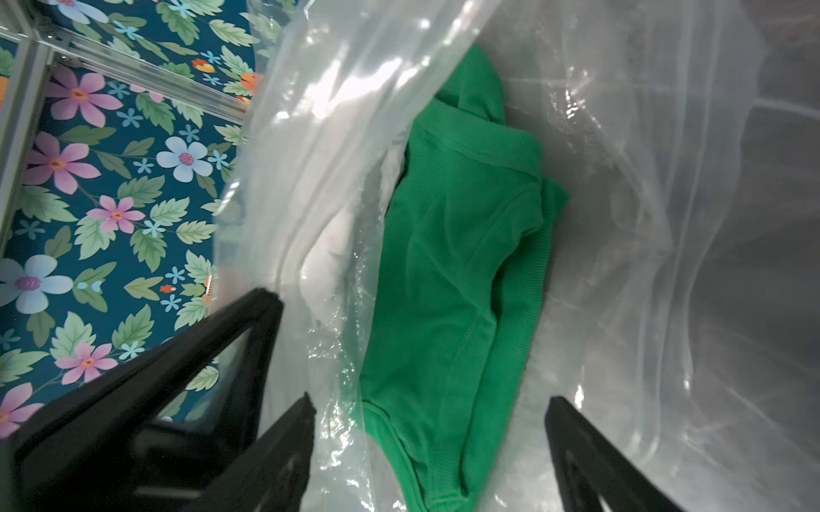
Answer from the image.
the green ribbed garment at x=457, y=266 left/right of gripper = right
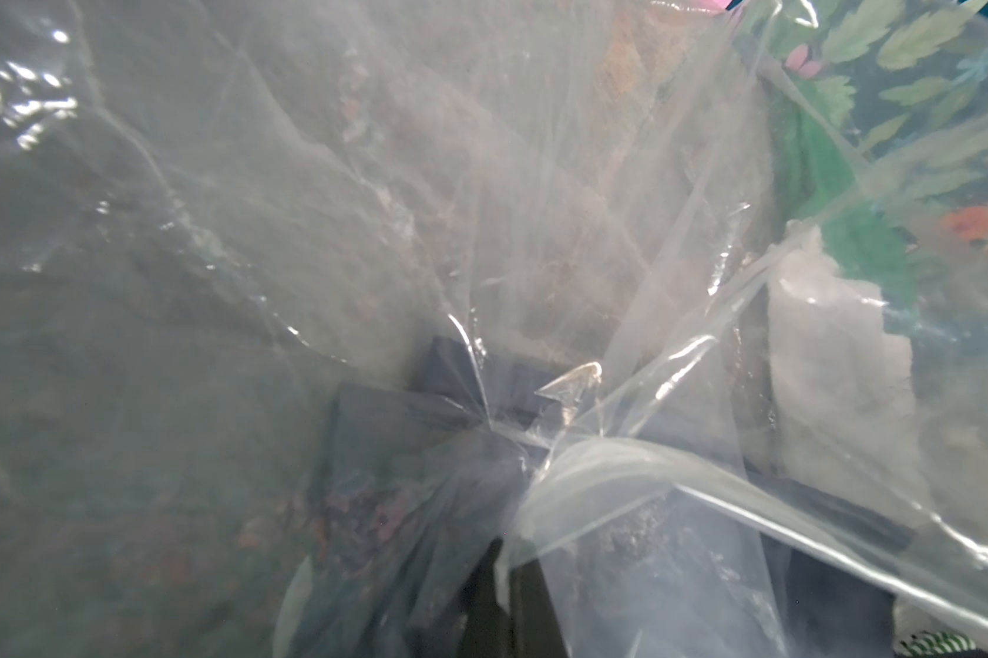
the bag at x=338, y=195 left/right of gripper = left
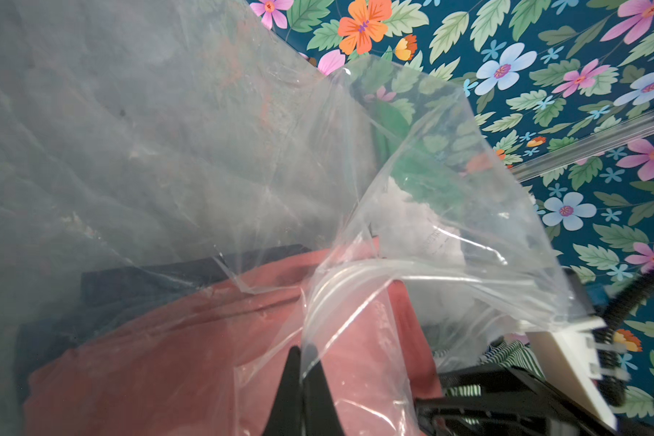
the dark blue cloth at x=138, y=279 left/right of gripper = left
